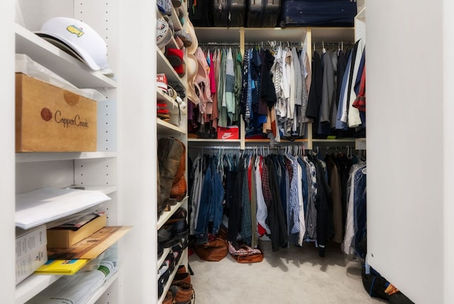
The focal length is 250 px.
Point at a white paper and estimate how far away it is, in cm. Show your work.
Location: (52, 204)
Opposite edges: (15, 212), (108, 197)
Size in pixels = √((108 - 15)² + (212 - 197)²) = 94 px
Real size ≈ 28.4 cm
Depth = focal length × real size / size in pixels = 250 × 28.4 / 94 = 75.5 cm
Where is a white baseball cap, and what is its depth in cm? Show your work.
Location: (77, 42)
Opposite edges: (46, 21), (113, 72)
Size in pixels = √((113 - 46)² + (72 - 21)²) = 84 px
Real size ≈ 27.1 cm
Depth = focal length × real size / size in pixels = 250 × 27.1 / 84 = 80.7 cm
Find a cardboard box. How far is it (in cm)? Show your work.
Location: (52, 118)
Opposite edges: (15, 99), (96, 140)
Size in pixels = √((96 - 15)² + (140 - 99)²) = 91 px
Real size ≈ 25.2 cm
Depth = focal length × real size / size in pixels = 250 × 25.2 / 91 = 69.2 cm
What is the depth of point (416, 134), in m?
0.770
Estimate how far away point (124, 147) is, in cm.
113.9
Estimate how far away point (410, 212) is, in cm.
79.7
